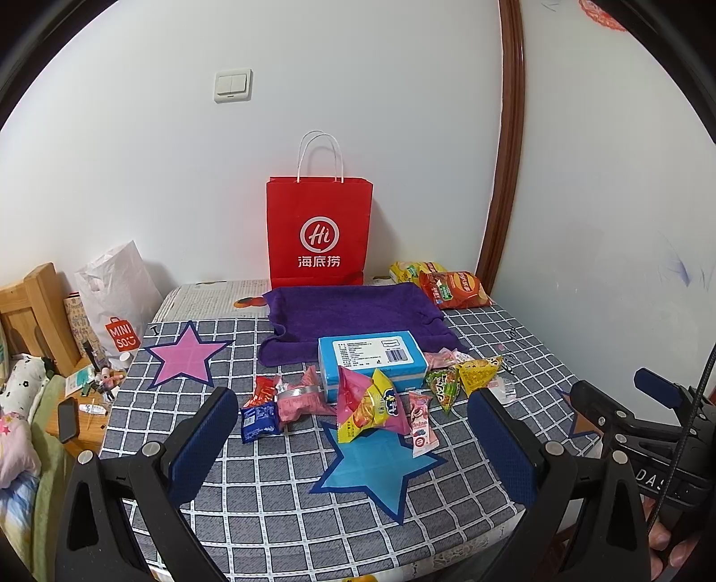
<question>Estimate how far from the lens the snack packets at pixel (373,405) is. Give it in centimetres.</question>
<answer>32.1 cm</answer>
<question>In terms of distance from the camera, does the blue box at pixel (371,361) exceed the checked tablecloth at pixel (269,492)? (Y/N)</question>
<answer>Y</answer>
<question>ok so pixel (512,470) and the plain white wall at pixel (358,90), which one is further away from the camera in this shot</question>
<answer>the plain white wall at pixel (358,90)</answer>
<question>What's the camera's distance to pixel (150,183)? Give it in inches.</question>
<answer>19.3 in</answer>
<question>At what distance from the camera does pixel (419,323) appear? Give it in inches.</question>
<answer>22.9 in</answer>
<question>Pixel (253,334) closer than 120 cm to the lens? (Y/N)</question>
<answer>Y</answer>
